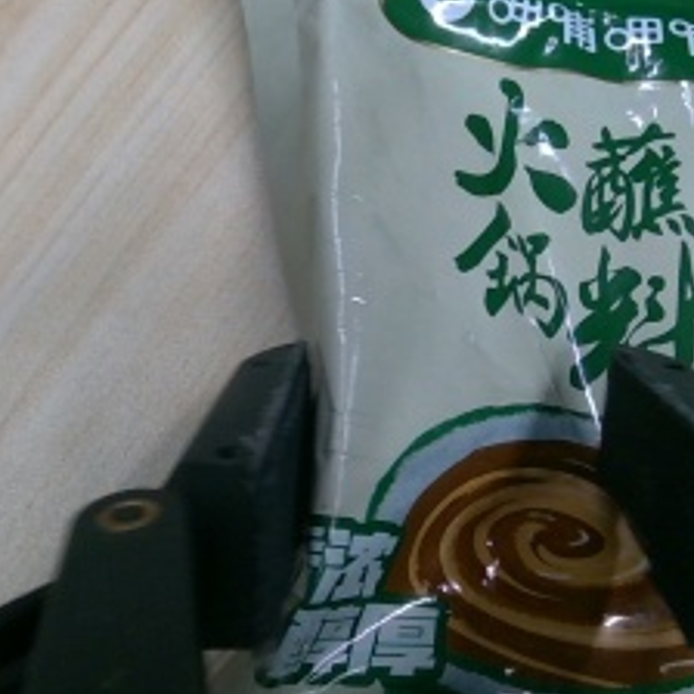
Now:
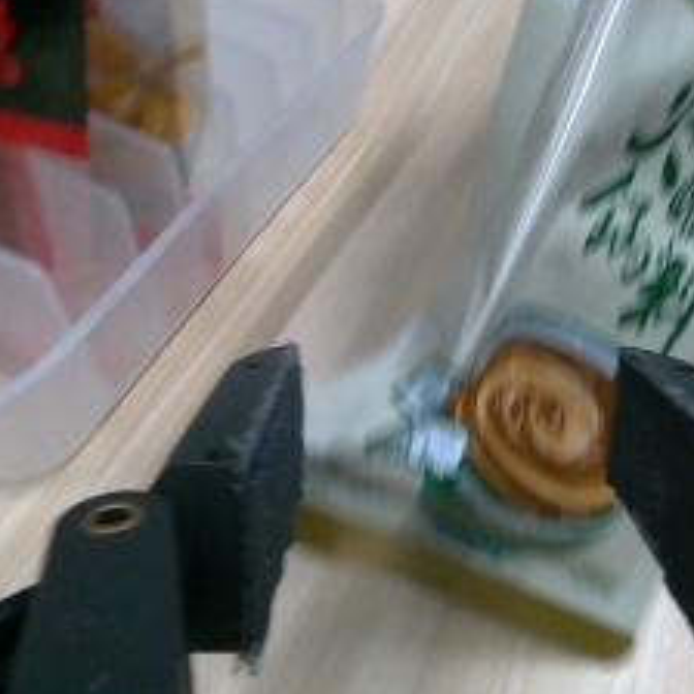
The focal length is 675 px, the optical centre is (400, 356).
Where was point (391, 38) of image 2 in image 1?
out of view
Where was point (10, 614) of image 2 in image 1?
on the gripper
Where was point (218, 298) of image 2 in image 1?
out of view
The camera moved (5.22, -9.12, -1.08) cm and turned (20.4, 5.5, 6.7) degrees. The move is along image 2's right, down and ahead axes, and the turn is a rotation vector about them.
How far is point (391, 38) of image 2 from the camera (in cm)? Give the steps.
Same point in image 1: out of view, so can't triangulate
Depth ≈ 34.5 cm
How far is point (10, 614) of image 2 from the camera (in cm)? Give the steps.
Same point in image 1: it moves with the camera, so can't triangulate
Depth ≈ 6.4 cm
